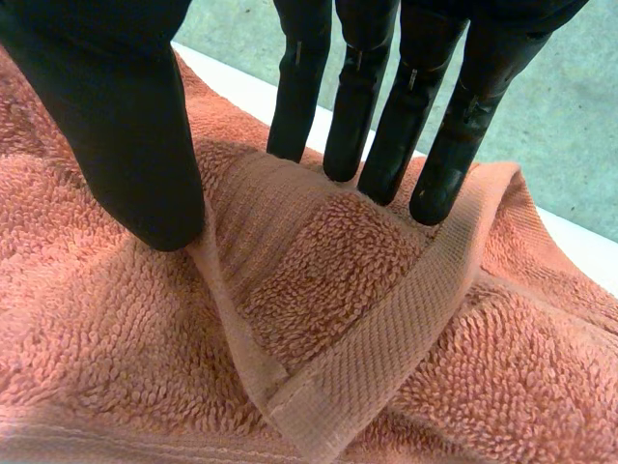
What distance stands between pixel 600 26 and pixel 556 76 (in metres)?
0.07

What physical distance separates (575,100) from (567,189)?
12.0 centimetres

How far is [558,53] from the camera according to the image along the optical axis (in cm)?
49.3

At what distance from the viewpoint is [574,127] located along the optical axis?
0.51 meters

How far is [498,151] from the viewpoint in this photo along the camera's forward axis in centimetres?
55.4

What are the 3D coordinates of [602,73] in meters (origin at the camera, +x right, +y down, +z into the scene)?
(0.378, -0.197, 0.480)

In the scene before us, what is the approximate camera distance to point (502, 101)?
1.758 ft

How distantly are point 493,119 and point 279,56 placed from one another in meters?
0.37

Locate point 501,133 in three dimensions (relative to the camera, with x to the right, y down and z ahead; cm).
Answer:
(28.4, -13.7, 54.7)

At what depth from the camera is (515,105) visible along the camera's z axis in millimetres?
530

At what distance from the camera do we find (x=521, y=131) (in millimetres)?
535

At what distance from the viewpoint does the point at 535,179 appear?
0.54 meters

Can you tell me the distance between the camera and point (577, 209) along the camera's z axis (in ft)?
1.74

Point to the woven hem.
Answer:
[386,338]

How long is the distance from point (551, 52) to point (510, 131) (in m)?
0.11
